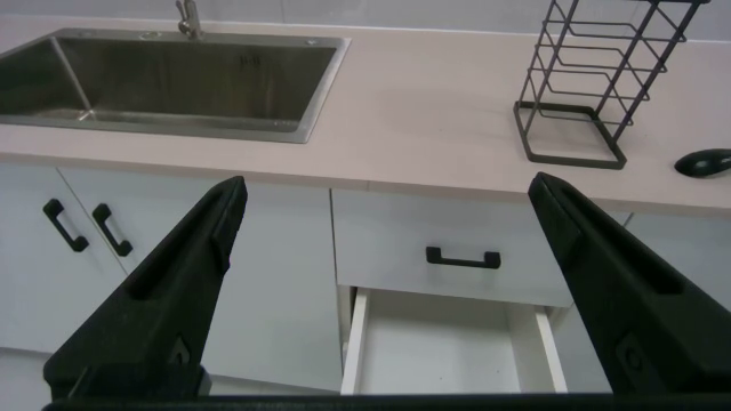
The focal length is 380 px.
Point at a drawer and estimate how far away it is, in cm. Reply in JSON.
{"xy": [435, 344], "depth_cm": 72.0}
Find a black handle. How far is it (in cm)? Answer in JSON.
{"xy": [103, 212], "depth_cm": 54.5}
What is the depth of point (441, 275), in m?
0.57
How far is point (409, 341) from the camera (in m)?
0.72
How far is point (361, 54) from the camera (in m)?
0.76
